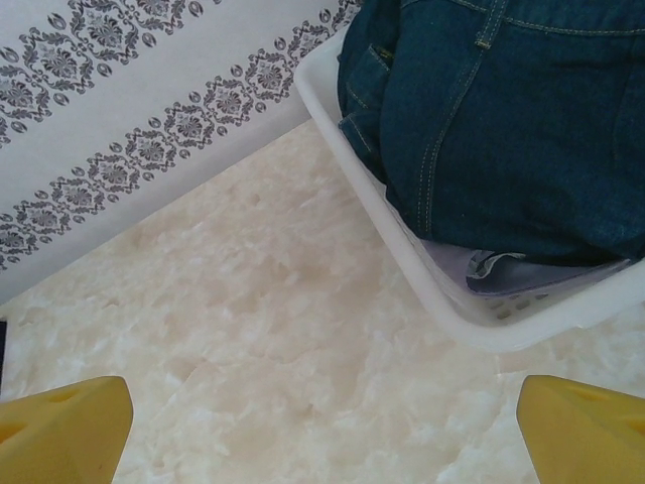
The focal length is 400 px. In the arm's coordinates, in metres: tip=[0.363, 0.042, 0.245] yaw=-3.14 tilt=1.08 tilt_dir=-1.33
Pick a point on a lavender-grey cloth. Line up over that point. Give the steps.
Lavender-grey cloth: pixel (504, 272)
Where the gripper would land: (459, 466)
Error right in the image ≈ 0.058 m
Error up in the image ≈ 0.116 m
Image right, in the arm's axes = (cos(yaw), sin(yaw)) = (cos(-3.14), sin(-3.14)) = (-1.000, -0.002)
Image up, in the arm's axes = (-sin(yaw), cos(yaw)) = (0.002, -1.000)
Move = error right × image right + error up × image up = 0.058 × (-1.000, -0.002) + 0.116 × (0.002, -1.000) = (-0.058, -0.116) m
New position = tip + move = (0.363, 0.042) + (-0.058, -0.116) = (0.305, -0.074) m
Distance to move = √((-0.058)² + (-0.116)²) = 0.130 m
Lined up already (within 0.02 m)? 0.130 ≥ 0.02, so no
